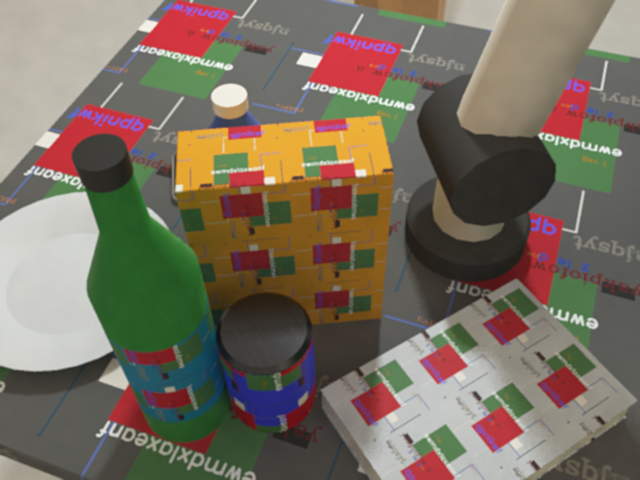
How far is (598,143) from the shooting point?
819mm

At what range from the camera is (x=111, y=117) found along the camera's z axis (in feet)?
2.831

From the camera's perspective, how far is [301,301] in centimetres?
63.6

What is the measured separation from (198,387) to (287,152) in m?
0.192

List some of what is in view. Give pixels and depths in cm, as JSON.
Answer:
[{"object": "can", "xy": [268, 360], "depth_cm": 52.0}, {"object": "box", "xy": [290, 213], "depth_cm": 54.3}]

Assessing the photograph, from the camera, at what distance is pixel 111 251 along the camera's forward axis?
430 millimetres

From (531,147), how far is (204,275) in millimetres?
291

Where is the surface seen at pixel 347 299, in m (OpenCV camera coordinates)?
(0.025, 0.054, 0.641)

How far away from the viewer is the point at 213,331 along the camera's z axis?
20.93 inches

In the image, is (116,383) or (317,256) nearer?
(317,256)

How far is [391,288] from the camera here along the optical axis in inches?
27.32

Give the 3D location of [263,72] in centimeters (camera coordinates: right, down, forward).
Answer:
(-7.3, -21.7, 91.4)

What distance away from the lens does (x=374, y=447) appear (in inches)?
21.98

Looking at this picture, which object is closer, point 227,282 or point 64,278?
point 227,282

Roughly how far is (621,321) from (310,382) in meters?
0.309

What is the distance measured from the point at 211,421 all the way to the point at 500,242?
31.9cm

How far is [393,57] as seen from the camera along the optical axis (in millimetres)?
929
